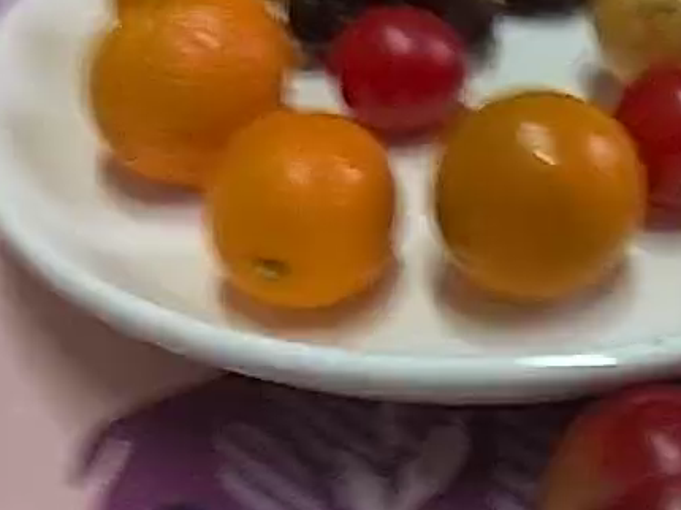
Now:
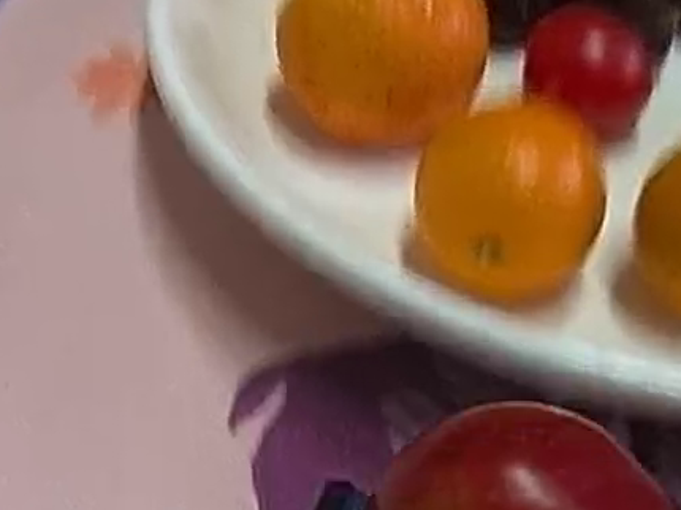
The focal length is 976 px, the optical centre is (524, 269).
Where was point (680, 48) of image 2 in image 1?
[511, 24]
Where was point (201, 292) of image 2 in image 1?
[50, 360]
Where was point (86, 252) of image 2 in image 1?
out of view
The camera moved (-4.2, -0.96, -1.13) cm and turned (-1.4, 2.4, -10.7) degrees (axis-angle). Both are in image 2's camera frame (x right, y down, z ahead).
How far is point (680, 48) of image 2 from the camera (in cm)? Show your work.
Same point in image 1: (511, 24)
Lens distortion: small
With the camera's turn undone = (511, 24) rotated by (1.4, -2.4, 10.7) degrees = (518, -3)
Shift in x = 518 - 680 = -162 px
Pixels from centre = 518 - 524 = -6 px
Depth = (focal length * move right - pixels from centre * move ahead) / shift = (976 * (-4.2) - (-6) * (-1.13)) / (-162) = (-4099.2 - 6.78) / (-162) = -4105.98 / (-162) = 25.3 cm
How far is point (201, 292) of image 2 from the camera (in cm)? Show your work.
Same point in image 1: (50, 360)
Lens distortion: too large to triangulate
Depth: about 19.5 cm
